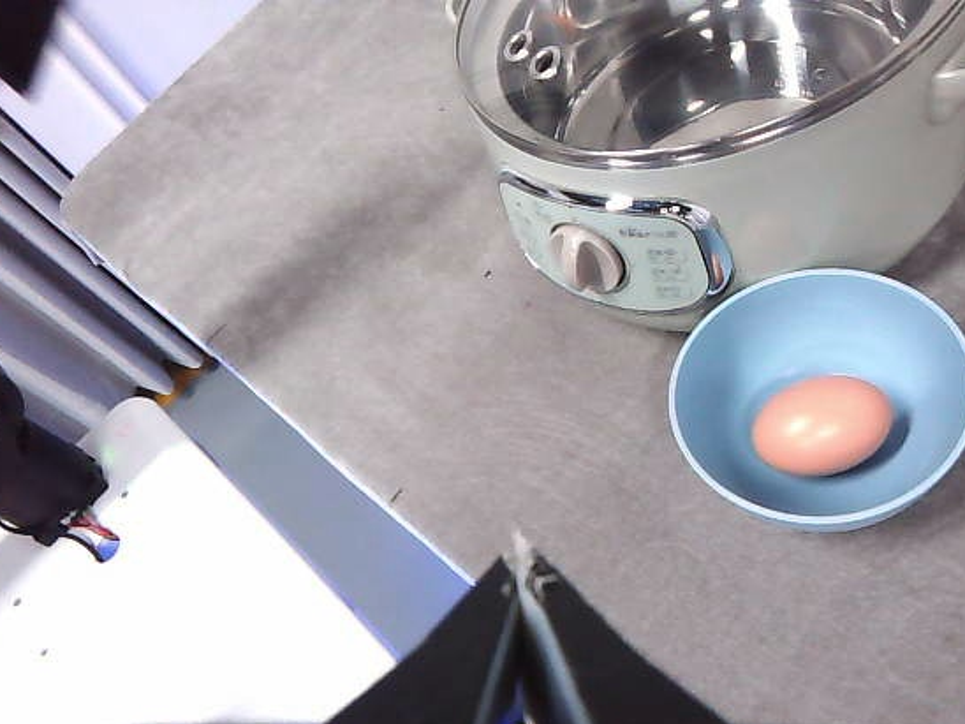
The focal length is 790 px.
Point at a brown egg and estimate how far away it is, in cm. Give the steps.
Location: (821, 425)
Edge pixels: (823, 376), (823, 474)
Size in pixels = 474 − 376 = 98 px
Real size ≈ 4.3 cm
Depth = focal length × real size ÷ size in pixels = 790 × 4.3 ÷ 98 = 34.7 cm
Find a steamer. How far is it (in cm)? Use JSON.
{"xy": [721, 178], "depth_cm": 31.2}
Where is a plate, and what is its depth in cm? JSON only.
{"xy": [897, 335], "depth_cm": 35.4}
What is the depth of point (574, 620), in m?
0.10
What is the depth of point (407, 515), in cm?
43.7
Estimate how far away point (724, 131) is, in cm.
46.5
